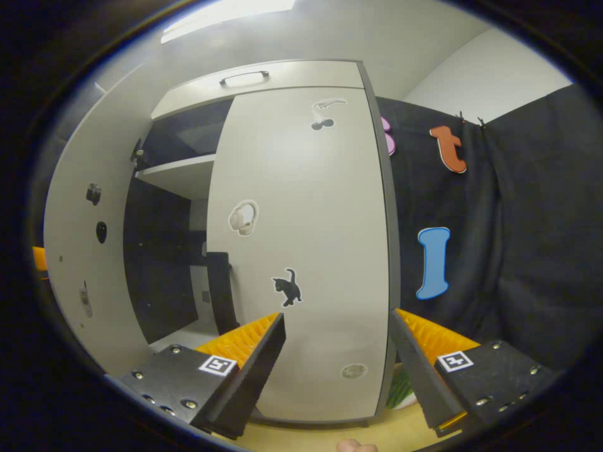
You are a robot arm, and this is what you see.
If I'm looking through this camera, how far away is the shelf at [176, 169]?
Maybe 14 inches.
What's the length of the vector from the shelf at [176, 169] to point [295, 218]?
It's about 12 inches.
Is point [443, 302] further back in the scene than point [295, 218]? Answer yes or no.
Yes
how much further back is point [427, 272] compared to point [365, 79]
The gap is 12 inches.
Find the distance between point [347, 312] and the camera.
About 9 inches.
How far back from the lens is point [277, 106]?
Around 11 inches.
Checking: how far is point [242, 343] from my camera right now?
Around 4 inches.
